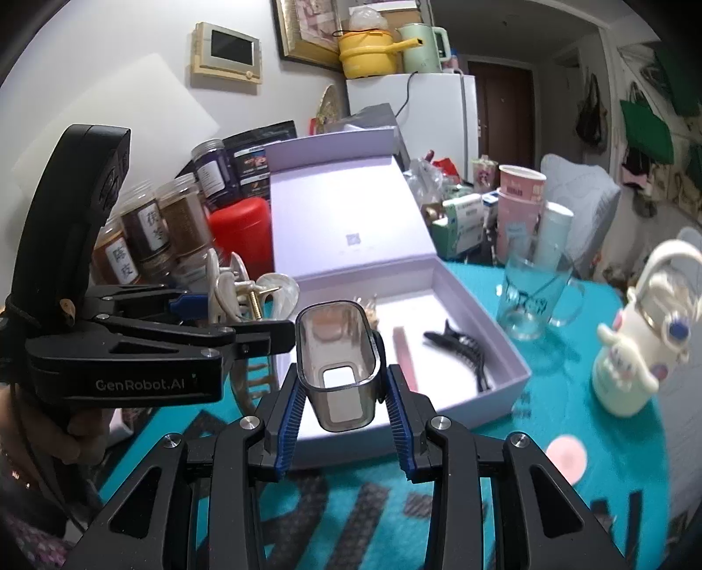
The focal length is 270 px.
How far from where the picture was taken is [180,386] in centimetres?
7.7

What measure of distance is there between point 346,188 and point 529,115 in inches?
152.07

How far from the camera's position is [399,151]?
60.7 cm

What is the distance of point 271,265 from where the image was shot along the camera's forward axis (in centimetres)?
39.7

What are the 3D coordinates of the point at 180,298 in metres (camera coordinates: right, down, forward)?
(-0.111, -0.001, 0.157)

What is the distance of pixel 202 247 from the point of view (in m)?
0.319

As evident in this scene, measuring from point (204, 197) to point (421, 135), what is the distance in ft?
2.854

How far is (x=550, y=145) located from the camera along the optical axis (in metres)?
2.100

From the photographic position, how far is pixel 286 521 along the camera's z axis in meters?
0.164

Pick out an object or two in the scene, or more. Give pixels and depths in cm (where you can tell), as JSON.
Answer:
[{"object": "white character bottle", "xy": [636, 351]}, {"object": "teal mat", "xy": [614, 461]}, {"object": "pink round case", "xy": [566, 456]}, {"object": "smoky translucent rectangular cap", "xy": [338, 364], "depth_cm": 11.7}, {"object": "pink stick", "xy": [402, 351], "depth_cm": 29.1}, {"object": "clip", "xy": [228, 281], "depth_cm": 13.8}]

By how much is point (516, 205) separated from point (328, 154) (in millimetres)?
331

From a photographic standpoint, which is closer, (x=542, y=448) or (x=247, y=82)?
(x=542, y=448)

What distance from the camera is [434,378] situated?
0.268m

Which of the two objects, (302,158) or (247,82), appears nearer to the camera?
(302,158)

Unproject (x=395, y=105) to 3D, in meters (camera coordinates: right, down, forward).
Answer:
(0.195, -0.752, 0.835)

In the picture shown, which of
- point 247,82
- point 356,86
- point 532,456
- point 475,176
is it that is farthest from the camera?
point 356,86

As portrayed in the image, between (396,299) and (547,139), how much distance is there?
139.43 inches

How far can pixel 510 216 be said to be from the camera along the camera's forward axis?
1.250ft
